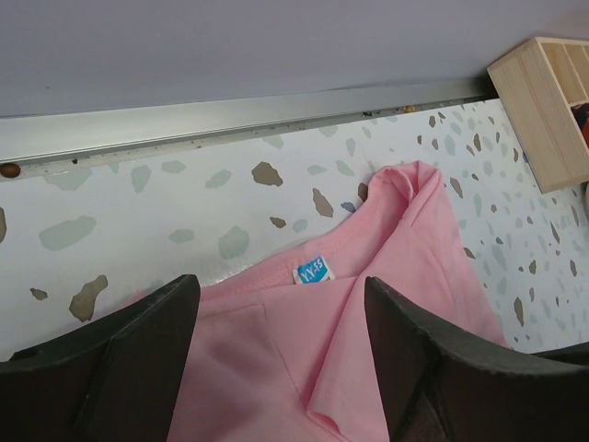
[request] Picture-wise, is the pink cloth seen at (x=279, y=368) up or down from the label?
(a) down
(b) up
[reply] (a)
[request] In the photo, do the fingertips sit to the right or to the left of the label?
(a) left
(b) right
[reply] (a)
